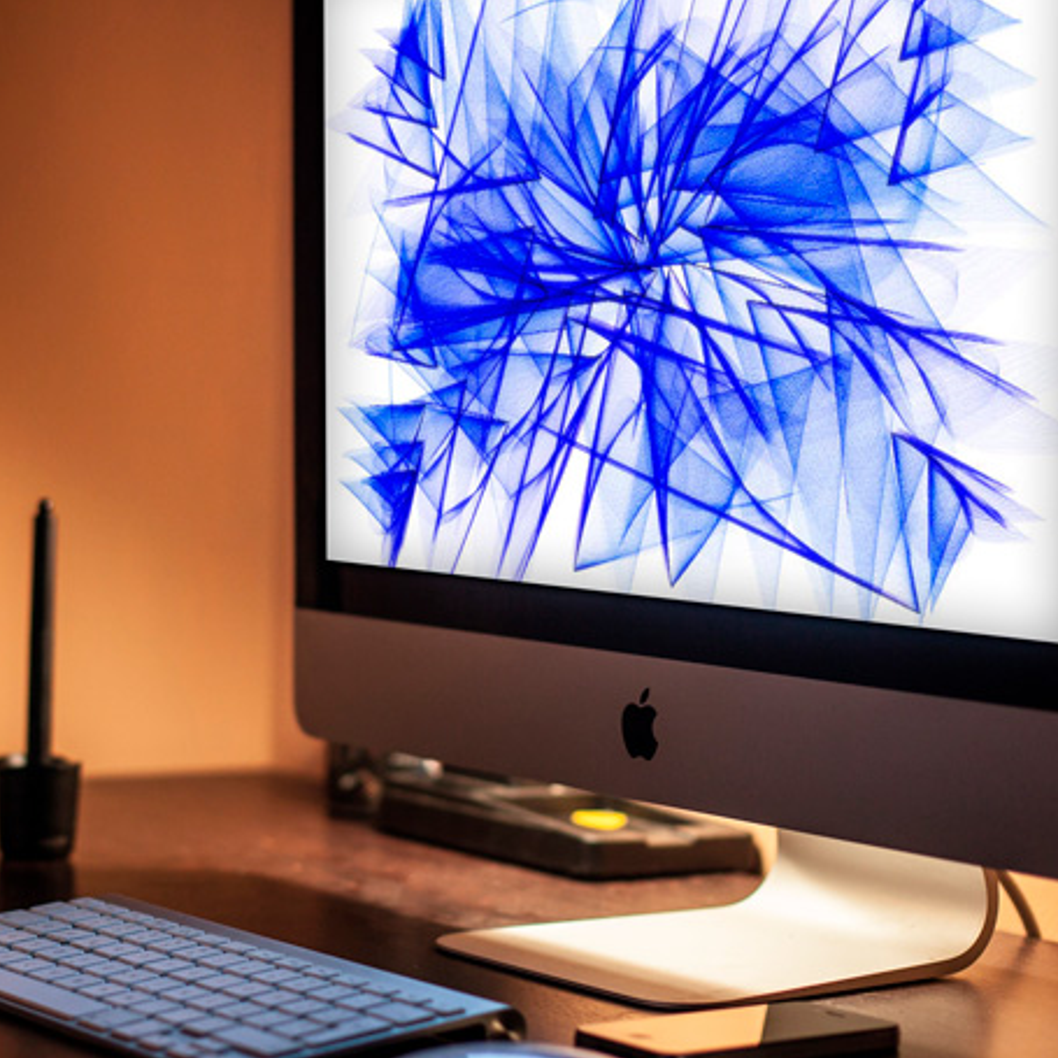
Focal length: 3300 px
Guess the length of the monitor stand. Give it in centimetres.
21.9
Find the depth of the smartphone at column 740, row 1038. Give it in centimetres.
114.9
